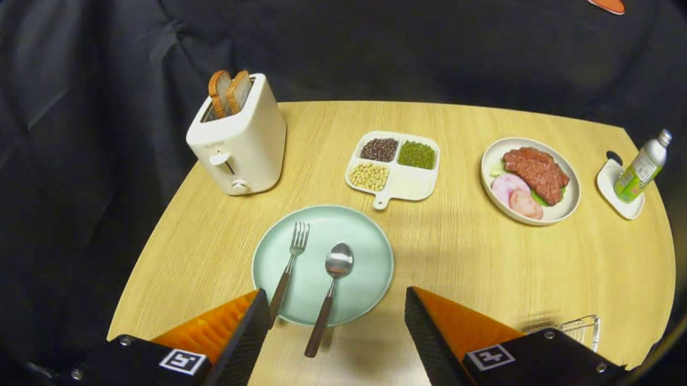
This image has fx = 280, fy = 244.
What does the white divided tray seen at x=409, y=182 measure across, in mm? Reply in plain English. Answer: The white divided tray seen at x=409, y=182 is roughly 163 mm across.
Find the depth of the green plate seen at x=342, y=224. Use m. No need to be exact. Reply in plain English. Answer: Along the camera's viewing axis, the green plate seen at x=342, y=224 is 0.43 m out.
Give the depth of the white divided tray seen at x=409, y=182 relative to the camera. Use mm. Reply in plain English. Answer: In camera coordinates, the white divided tray seen at x=409, y=182 has a depth of 460 mm.
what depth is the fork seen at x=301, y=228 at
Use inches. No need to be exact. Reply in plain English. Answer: Seen from the camera, the fork seen at x=301, y=228 lies at a depth of 17 in.
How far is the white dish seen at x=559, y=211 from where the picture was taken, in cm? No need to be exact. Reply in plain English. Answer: The camera is separated from the white dish seen at x=559, y=211 by 36 cm.
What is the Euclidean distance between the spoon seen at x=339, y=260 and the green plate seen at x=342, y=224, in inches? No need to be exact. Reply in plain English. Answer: The Euclidean distance from the spoon seen at x=339, y=260 to the green plate seen at x=342, y=224 measures 3 in.
